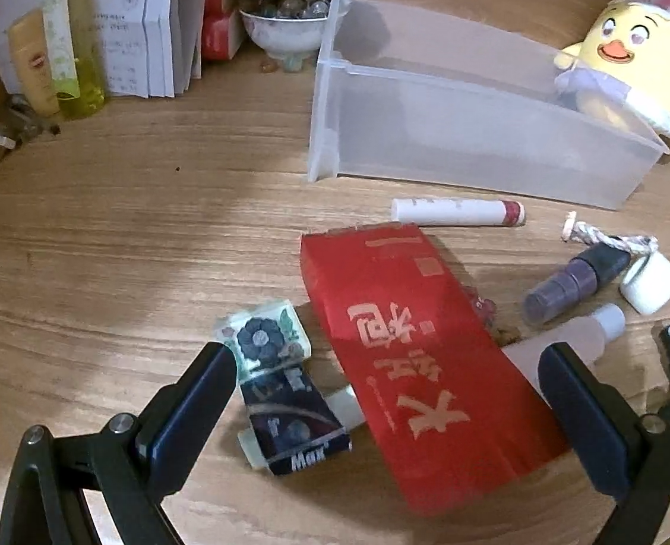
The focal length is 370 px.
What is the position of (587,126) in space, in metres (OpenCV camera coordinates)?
(0.151, -0.087, 0.169)

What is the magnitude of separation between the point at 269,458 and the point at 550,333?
0.134 m

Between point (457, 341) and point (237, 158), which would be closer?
point (457, 341)

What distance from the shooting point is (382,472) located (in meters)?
0.125

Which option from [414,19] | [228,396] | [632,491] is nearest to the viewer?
[632,491]

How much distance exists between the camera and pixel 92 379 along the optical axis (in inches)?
5.25

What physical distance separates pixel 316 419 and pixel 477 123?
16.8 cm

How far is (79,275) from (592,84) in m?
0.442

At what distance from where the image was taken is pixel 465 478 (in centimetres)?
7.6

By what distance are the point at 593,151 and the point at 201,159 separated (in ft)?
0.846

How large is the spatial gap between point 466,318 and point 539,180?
14.6 cm

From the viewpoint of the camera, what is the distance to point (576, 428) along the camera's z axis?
7.3cm

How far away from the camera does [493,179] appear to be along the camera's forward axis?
0.215 metres

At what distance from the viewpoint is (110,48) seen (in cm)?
21.8

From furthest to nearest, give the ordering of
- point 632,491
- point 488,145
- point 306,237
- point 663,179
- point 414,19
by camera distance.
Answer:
point 663,179 > point 414,19 > point 488,145 > point 306,237 > point 632,491

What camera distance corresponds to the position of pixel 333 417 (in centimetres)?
10.7

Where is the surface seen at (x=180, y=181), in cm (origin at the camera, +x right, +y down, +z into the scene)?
(-9.6, -5.3, 20.5)

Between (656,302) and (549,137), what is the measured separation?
12.2 centimetres

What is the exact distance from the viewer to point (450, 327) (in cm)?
12.4

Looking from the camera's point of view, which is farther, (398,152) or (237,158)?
(237,158)

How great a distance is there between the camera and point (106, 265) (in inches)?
6.55

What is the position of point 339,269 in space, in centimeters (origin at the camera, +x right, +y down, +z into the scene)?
(0.2, -0.1, 14.0)

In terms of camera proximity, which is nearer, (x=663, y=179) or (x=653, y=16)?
(x=653, y=16)
